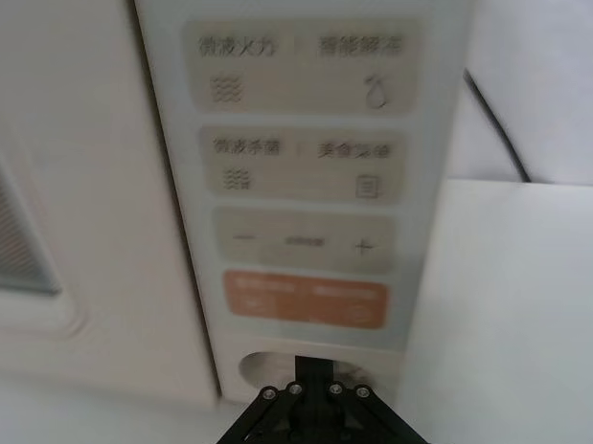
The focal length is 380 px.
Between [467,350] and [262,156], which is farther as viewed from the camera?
[467,350]

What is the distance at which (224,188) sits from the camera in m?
0.12

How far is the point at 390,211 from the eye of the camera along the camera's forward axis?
111mm

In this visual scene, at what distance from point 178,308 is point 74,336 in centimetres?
6.5

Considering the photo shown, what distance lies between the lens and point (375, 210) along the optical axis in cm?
11.2

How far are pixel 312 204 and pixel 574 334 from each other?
8.51 inches

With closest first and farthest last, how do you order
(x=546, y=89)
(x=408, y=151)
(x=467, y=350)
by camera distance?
(x=408, y=151) < (x=467, y=350) < (x=546, y=89)

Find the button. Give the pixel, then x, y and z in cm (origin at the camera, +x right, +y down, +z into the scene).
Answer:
[257,366], at (-1.8, 6.5, 16.8)

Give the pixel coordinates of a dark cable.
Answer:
(495, 124)

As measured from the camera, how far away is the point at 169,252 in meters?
0.14

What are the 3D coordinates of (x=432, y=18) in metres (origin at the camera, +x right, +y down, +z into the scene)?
(0.030, -0.045, 0.083)

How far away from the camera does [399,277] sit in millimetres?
124

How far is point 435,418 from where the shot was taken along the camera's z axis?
18.9cm

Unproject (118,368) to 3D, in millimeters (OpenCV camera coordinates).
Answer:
(-87, 72, 183)

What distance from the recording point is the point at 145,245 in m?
0.14

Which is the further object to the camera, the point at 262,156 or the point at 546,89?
the point at 546,89

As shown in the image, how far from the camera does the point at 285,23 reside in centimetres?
8.9

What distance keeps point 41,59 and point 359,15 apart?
8.8cm

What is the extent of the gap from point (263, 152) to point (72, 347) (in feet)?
0.49
